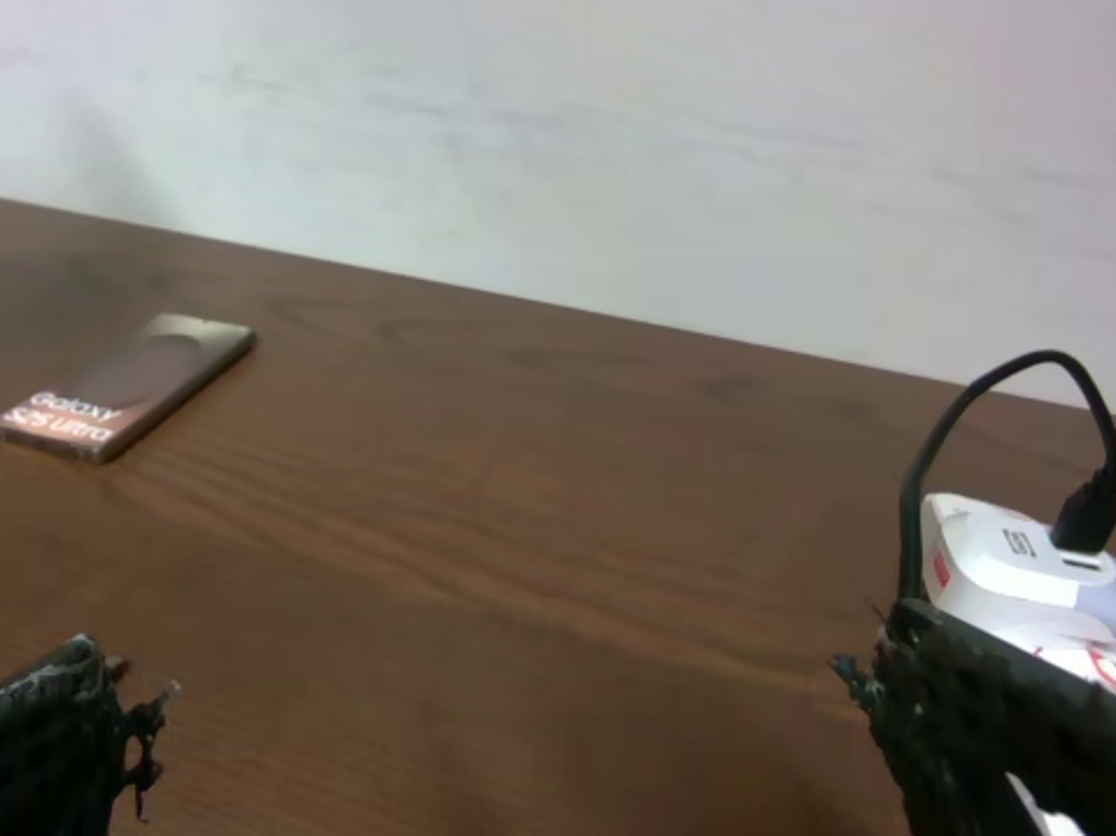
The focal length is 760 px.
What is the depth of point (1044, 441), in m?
0.493
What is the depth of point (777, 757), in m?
0.278
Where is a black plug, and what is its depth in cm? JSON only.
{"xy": [1089, 515], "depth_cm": 29.3}
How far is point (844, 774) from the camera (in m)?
0.274
